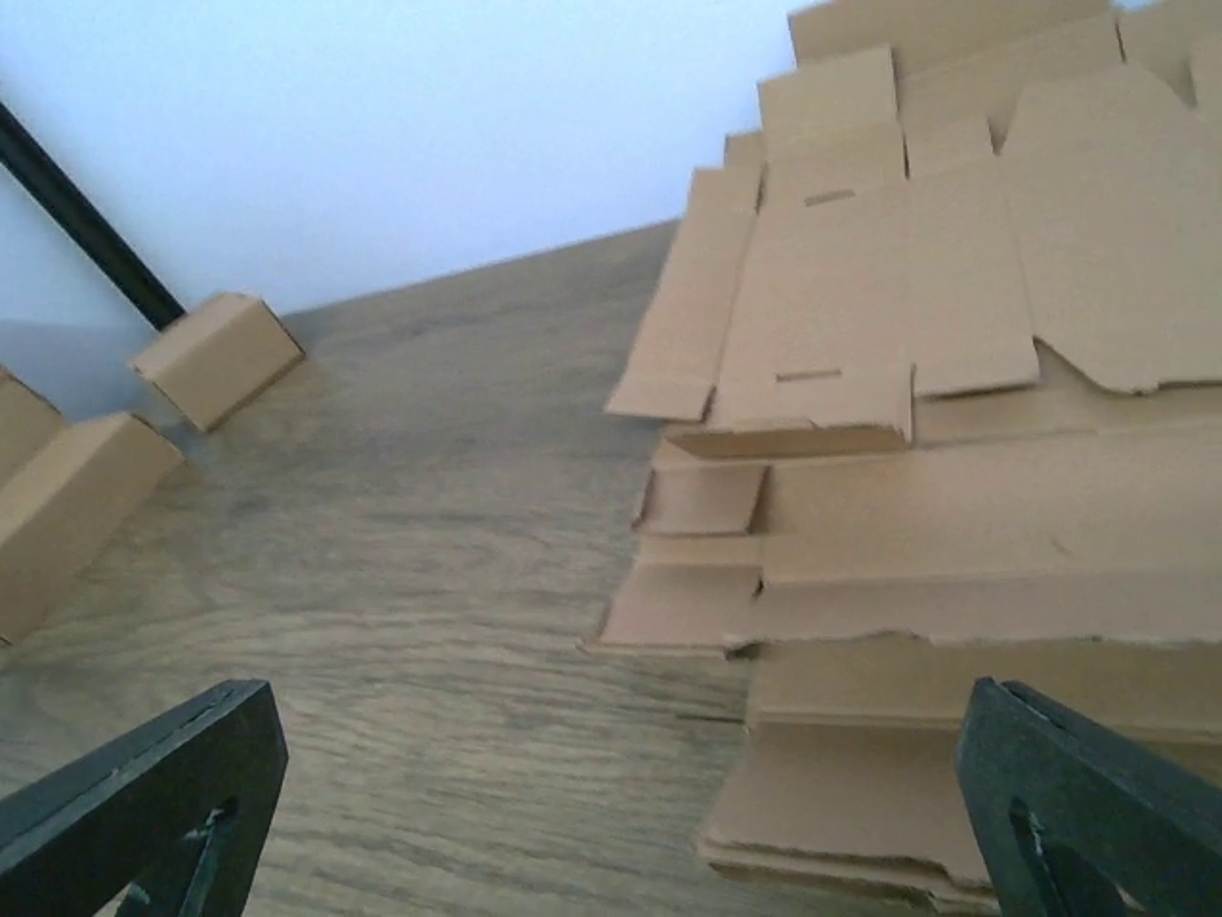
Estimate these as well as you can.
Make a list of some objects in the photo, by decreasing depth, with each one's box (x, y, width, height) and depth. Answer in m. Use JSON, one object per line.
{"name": "black pole", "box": [0, 103, 185, 228], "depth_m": 0.770}
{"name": "small cardboard box", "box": [130, 292, 174, 140], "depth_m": 0.623}
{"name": "flattened cardboard box", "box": [0, 415, 181, 229], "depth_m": 0.530}
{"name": "flattened cardboard box", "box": [710, 65, 512, 382], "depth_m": 0.346}
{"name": "flattened cardboard box", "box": [588, 424, 634, 231], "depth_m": 0.239}
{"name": "flattened cardboard box", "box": [748, 634, 474, 109], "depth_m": 0.235}
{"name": "flattened cardboard box", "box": [697, 722, 525, 189], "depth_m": 0.199}

